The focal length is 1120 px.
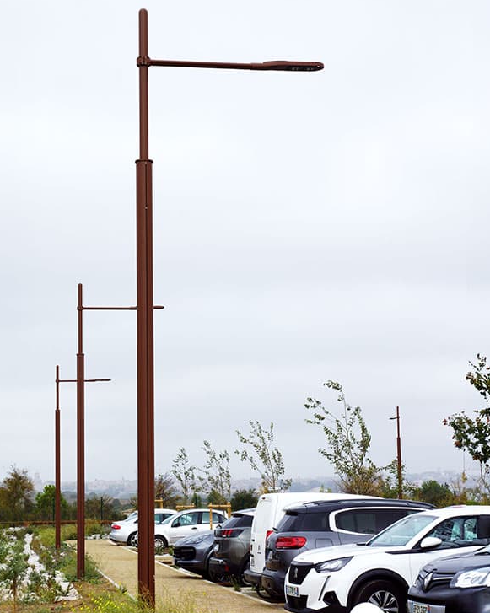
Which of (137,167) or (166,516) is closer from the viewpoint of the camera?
(137,167)

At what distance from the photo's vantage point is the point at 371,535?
62.0 ft

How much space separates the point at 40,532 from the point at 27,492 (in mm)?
15933

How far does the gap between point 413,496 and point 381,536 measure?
2910 cm

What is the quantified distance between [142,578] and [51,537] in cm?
3755

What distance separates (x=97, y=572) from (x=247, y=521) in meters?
4.90

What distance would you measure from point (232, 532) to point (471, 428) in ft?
30.2

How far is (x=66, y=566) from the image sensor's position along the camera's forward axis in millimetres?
29380

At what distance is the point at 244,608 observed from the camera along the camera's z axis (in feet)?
63.2

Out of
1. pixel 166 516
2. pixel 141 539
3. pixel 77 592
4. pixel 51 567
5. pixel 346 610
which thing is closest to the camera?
pixel 141 539

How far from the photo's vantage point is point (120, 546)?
44805mm

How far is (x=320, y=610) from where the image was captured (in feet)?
53.3

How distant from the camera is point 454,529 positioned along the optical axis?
1639cm

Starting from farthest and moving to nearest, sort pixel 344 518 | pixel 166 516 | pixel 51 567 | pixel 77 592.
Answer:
pixel 166 516, pixel 51 567, pixel 77 592, pixel 344 518

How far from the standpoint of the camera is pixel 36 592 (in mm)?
21495

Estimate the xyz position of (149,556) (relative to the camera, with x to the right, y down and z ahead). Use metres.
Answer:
(-0.99, 2.61, 11.63)

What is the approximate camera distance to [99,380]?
103ft

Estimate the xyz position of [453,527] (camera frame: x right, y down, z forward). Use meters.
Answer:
(3.06, 3.25, 16.40)

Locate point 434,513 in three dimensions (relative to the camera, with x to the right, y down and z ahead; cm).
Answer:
(286, 311, 1682)

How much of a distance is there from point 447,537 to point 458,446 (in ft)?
47.8

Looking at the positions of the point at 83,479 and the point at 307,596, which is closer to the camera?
the point at 307,596

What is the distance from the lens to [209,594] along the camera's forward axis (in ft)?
73.5

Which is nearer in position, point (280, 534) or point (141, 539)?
point (141, 539)
